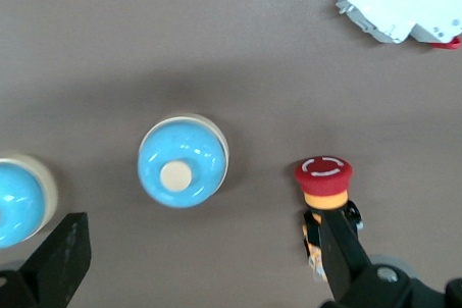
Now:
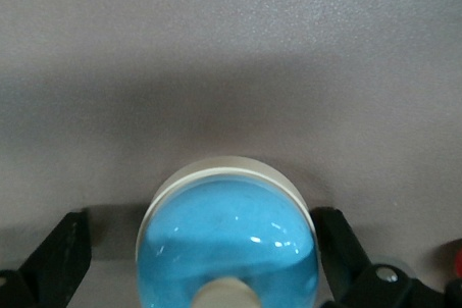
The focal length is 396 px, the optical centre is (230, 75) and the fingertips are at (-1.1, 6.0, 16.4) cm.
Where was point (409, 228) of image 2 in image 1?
[277, 154]
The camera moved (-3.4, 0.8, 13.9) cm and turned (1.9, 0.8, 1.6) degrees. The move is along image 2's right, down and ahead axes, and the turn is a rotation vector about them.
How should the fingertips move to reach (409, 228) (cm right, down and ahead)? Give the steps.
Match in image 1: (277, 154)
Lens distortion: small
With the camera's turn undone = (277, 154) rotated by (-1.9, -0.8, -1.6) degrees = (274, 166)
Parallax in x = 274 − 409 = -135 px
Pixels from centre = 274 − 230 = 44 px
Depth = (focal length × move right − pixels from centre × move ahead) / parallax = (396 × (-3.4) − 44 × 13.9) / (-135) = (-1346.4 − 611.6) / (-135) = -1958 / (-135) = 14.5 cm
Right of the camera = (x − centre x) × depth / focal length = (409 − 230) × 14.5 / 396 = 6.6 cm
Down from the camera = (y − centre y) × depth / focal length = (228 − 75) × 14.5 / 396 = 5.6 cm
Offset = (right, down, depth) − fingertips = (6.6, 5.6, 14.5) − (-1.1, 6.0, 16.4) = (7.7, -0.4, -1.9) cm
If I closed now, would that point be between the fingertips? no
